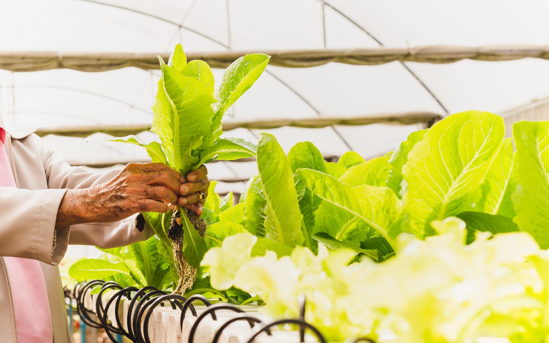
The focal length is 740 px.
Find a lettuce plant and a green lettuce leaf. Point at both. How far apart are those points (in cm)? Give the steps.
Lettuce plant: pixel (194, 143), depth ≈ 119.9 cm
Green lettuce leaf: pixel (450, 167), depth ≈ 94.5 cm
Offset across the image ≈ 35.8 cm
Depth offset = 119.9 − 94.5 = 25.4 cm
Total distance = √(offset across the image² + depth offset²) = √(35.8² + 25.4²) = 43.9 cm
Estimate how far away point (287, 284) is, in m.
0.799
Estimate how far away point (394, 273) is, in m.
0.700
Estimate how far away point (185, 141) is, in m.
1.197
